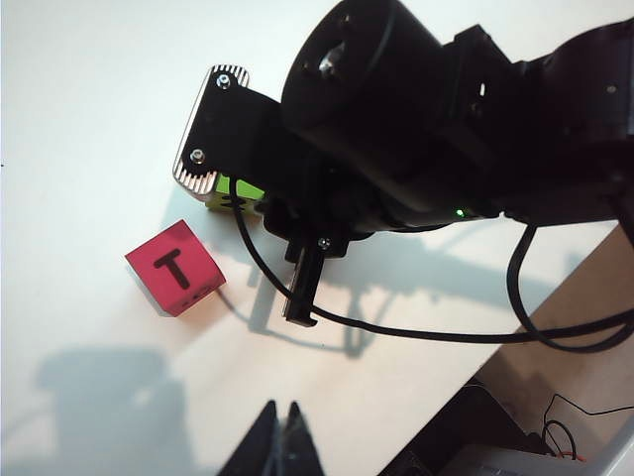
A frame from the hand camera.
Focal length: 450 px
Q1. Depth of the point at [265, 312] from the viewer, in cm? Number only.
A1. 39

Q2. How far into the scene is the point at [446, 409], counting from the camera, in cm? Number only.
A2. 99

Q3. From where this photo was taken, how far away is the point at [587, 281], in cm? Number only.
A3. 124

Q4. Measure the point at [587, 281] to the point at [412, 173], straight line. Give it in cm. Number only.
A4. 128

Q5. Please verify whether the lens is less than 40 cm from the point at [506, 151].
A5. Yes.

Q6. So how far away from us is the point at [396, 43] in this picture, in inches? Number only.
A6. 6

